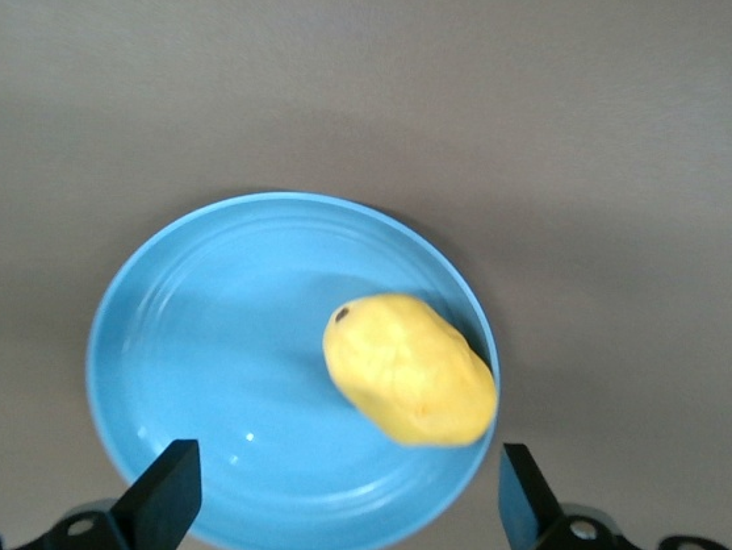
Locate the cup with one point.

Not found.

What's the depth to point x=29, y=376? Roughly is fine.

28 centimeters.

From the blue plate seen at x=189, y=345, how far is point x=249, y=494? Roughly is fine.

9 centimeters.

